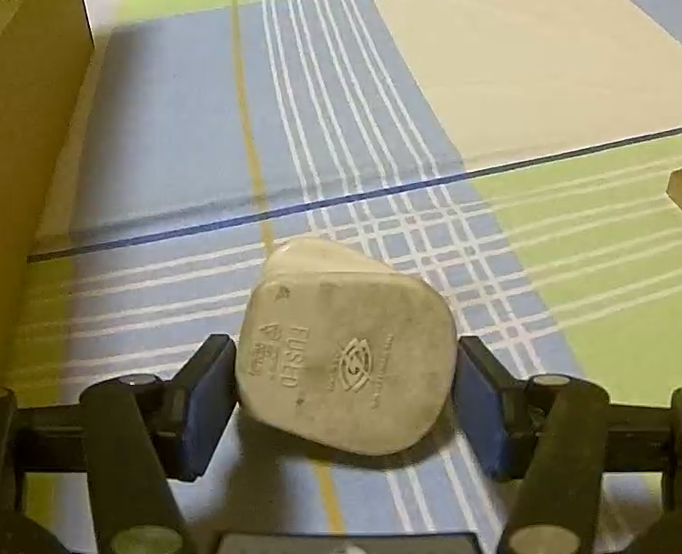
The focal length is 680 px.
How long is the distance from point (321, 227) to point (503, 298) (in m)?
0.065

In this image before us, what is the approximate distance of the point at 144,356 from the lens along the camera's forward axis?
0.634 ft

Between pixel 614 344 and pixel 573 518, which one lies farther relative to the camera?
pixel 614 344

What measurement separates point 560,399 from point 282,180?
6.49 inches

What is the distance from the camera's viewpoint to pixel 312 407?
141 millimetres

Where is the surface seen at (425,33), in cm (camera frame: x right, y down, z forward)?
(4.1, -11.9, 31.6)

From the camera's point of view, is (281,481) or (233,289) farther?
(233,289)

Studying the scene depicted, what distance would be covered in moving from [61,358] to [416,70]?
19.4 cm

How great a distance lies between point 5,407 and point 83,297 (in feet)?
0.410

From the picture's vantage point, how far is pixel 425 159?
0.814ft

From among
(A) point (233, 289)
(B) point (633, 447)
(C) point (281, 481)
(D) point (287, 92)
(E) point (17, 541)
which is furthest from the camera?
(D) point (287, 92)

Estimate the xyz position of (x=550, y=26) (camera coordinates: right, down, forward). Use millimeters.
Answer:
(106, -124, 314)

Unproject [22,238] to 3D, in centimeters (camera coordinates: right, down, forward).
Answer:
(-10.9, -1.1, 21.4)

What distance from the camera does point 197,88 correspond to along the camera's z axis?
0.955 feet

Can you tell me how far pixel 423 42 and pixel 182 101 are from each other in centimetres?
11.7

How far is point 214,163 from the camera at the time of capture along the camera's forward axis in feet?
0.834

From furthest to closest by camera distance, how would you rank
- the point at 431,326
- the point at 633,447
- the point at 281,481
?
the point at 281,481, the point at 431,326, the point at 633,447

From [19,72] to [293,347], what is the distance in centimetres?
15.6

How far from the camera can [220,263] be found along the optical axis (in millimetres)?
218

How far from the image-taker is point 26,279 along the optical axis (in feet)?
0.708

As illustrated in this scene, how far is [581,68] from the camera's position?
28.6cm

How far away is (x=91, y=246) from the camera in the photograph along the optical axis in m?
0.225

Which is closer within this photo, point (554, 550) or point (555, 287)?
point (554, 550)
